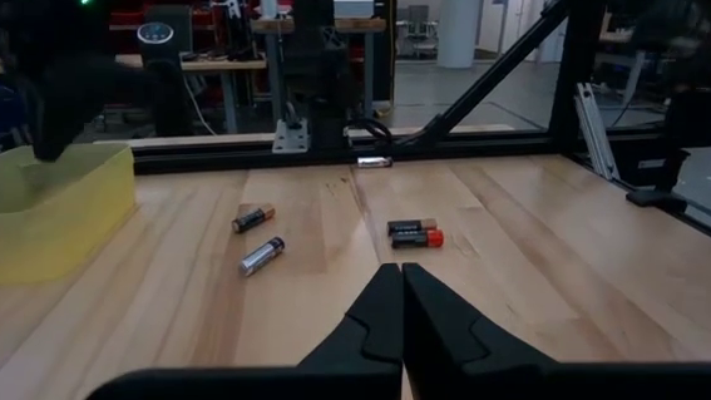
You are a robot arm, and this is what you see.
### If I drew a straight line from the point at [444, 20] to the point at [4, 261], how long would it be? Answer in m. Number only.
5.111

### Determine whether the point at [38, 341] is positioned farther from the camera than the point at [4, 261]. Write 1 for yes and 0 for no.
0

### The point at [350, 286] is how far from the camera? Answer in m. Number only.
0.325

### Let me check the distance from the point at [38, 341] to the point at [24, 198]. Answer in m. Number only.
0.260

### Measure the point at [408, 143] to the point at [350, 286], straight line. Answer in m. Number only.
0.323

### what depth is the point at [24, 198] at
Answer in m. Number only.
0.459

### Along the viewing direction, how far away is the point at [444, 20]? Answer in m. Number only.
4.771

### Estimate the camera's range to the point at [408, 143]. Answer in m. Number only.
0.599

